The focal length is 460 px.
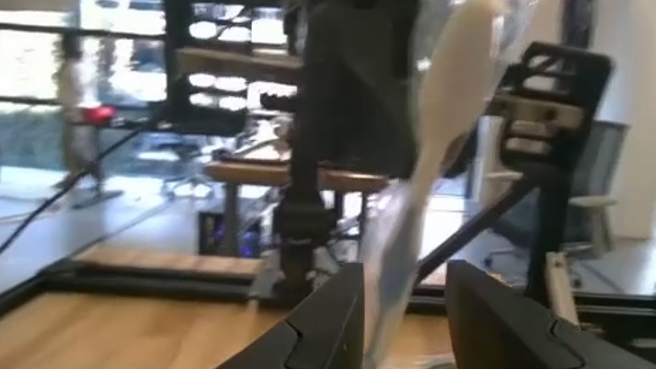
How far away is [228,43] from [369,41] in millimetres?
62

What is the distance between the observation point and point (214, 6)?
0.19m

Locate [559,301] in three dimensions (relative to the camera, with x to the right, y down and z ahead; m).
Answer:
(0.312, 0.158, 0.588)

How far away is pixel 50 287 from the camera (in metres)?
0.69

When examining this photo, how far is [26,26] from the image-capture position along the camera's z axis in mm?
4440

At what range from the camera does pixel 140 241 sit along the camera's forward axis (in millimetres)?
3392

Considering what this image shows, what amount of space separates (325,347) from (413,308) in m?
0.62

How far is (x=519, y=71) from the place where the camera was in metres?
0.19

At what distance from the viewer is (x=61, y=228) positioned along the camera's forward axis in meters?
3.57

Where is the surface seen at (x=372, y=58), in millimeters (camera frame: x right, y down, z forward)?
(16, -45, 164)

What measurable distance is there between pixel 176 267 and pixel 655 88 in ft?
13.49

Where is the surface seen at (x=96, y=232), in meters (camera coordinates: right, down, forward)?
(-1.703, 0.359, 3.530)

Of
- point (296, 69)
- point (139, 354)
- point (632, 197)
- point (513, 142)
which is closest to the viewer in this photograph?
point (296, 69)

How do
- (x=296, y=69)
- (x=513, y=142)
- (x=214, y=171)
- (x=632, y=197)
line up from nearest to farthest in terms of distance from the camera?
(x=296, y=69)
(x=513, y=142)
(x=214, y=171)
(x=632, y=197)

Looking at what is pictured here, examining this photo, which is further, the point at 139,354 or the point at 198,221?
the point at 198,221

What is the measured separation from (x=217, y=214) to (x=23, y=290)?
1.97m

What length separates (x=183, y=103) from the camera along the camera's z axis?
0.669 ft

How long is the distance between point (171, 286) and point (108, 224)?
3.39m

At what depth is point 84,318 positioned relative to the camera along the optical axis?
2.017 feet

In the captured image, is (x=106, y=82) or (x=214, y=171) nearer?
(x=214, y=171)

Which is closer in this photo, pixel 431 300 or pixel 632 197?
pixel 431 300

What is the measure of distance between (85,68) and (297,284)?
4.53 m

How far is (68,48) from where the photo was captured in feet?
14.53
